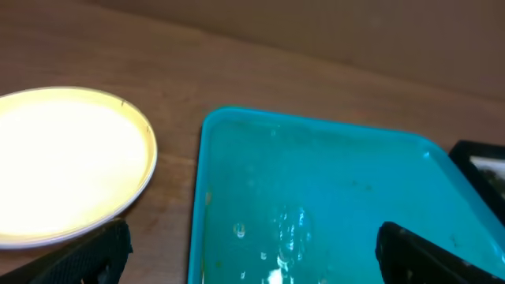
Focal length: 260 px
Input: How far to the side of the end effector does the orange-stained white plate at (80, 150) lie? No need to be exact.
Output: Left by 7 in
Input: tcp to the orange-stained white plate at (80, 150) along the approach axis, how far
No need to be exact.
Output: 7 in
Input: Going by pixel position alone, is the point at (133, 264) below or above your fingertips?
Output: Below
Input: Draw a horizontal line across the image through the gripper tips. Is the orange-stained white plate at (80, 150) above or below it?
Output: Above
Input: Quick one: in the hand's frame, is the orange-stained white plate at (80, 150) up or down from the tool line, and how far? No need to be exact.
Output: Down by 2 in
